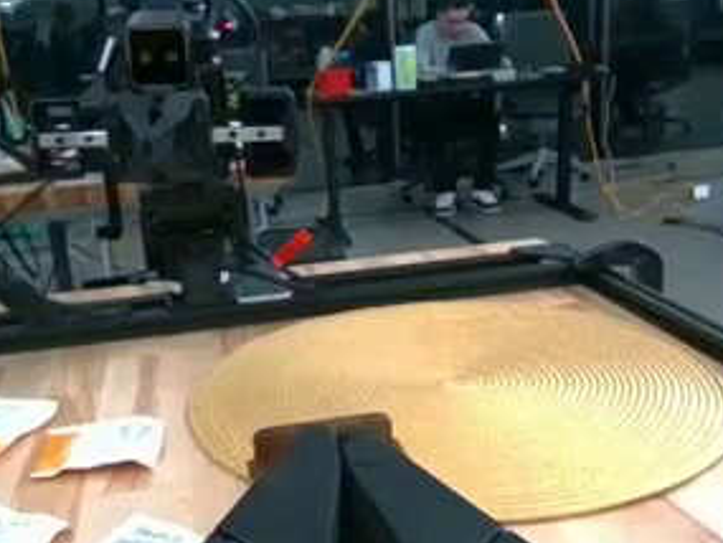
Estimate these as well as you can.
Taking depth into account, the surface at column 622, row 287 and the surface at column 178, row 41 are 428 mm apart.
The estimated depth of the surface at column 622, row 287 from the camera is 744 mm.
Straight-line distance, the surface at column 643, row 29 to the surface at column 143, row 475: 4635 mm.
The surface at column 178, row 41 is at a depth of 572 mm.
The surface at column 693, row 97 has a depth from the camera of 4731 mm.
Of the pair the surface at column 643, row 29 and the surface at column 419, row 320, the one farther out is the surface at column 643, row 29.
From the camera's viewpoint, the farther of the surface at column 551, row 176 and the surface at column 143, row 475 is the surface at column 551, row 176.
